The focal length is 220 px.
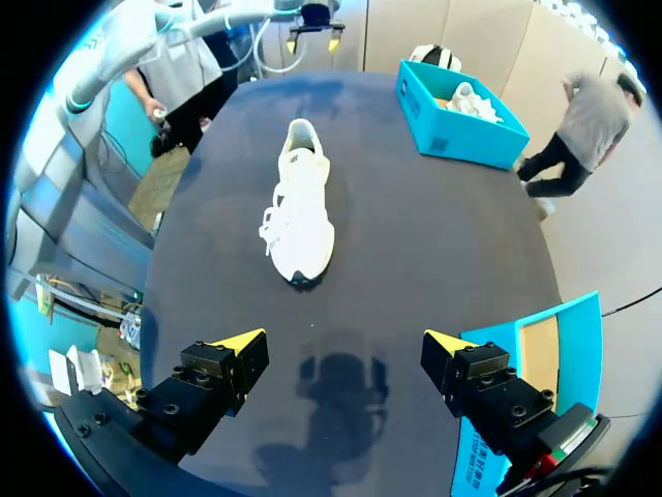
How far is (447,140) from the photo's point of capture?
418 millimetres

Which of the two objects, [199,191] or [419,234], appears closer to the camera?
[419,234]

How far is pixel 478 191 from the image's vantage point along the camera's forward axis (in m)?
0.435

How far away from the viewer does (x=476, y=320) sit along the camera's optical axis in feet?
1.061

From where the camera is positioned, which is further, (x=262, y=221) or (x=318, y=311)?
(x=262, y=221)

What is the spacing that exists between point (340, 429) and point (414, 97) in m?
0.734

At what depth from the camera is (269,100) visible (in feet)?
1.916

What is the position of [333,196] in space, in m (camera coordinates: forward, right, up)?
(0.414, -0.023, 0.114)

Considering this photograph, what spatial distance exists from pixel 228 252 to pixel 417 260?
0.346m

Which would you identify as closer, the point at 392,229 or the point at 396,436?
the point at 396,436

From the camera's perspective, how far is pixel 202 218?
396 millimetres

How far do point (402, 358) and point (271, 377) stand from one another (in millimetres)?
207

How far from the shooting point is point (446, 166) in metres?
0.460

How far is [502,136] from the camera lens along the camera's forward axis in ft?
1.217

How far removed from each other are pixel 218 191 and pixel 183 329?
0.309m

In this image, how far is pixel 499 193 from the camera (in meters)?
0.438

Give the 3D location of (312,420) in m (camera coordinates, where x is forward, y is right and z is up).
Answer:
(0.262, -0.051, -0.256)
